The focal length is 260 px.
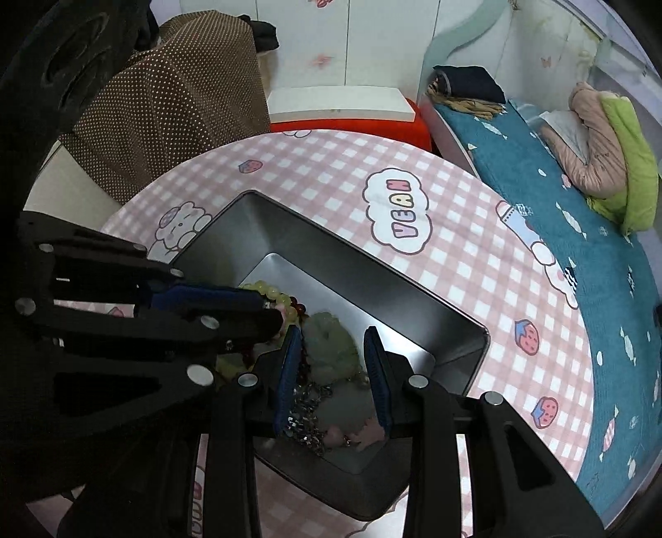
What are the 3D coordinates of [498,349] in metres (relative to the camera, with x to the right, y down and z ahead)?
(0.122, 0.058, 0.149)

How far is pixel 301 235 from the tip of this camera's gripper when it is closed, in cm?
5.7

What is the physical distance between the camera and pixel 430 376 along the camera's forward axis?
0.140 m

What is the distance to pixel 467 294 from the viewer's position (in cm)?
17.1

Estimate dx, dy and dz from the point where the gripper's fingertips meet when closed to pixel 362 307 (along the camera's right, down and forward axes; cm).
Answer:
(2.0, -1.3, 3.2)

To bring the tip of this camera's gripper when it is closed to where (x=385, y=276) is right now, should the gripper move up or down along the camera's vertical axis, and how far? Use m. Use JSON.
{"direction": "up", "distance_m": 0.033}

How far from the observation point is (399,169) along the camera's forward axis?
0.767 ft

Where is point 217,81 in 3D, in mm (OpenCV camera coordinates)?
(-292, -490, 484)

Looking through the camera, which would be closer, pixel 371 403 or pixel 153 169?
pixel 371 403

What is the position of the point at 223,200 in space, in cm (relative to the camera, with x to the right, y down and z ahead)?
(-10.0, -6.4, 22.0)

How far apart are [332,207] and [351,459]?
0.618ft

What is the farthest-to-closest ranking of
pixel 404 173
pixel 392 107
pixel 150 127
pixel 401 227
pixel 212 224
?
pixel 392 107 > pixel 150 127 > pixel 404 173 > pixel 401 227 > pixel 212 224

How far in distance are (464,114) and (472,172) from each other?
0.377 meters

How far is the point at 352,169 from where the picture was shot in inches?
9.21

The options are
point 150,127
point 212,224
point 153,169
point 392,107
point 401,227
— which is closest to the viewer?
point 212,224

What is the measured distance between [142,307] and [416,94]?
1422mm

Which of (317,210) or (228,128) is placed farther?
(228,128)

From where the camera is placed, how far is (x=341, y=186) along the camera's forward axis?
0.730 ft

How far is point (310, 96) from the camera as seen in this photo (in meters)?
0.953

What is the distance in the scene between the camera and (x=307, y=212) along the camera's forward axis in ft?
0.686

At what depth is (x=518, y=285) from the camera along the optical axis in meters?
0.172

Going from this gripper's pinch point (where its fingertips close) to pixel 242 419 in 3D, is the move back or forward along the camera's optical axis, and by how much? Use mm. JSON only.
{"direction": "back", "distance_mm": 69}

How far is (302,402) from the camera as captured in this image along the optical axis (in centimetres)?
13.8

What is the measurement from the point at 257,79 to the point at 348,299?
88.0 centimetres

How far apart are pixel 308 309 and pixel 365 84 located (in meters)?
1.275

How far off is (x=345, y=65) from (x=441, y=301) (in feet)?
4.181
